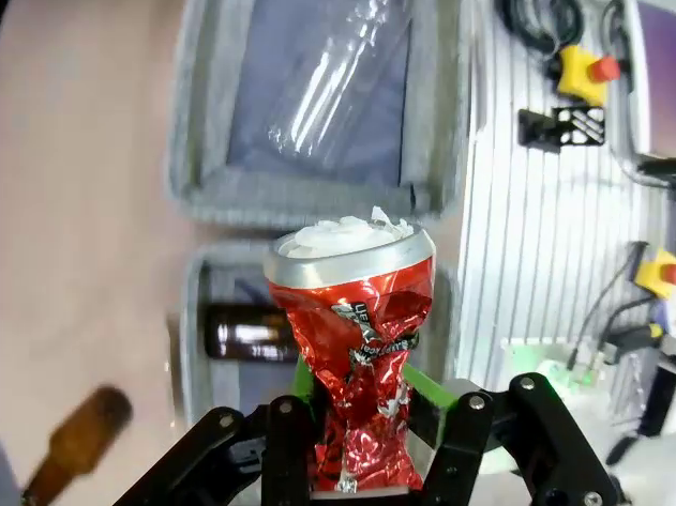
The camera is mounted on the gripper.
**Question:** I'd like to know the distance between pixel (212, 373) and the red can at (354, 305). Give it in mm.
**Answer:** 307mm

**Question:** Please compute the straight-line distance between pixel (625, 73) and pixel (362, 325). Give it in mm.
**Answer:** 735mm

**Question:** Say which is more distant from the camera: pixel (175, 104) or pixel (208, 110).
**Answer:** Pixel (208, 110)

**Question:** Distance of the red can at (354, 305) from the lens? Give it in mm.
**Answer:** 103mm

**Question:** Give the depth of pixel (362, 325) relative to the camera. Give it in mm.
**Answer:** 106mm

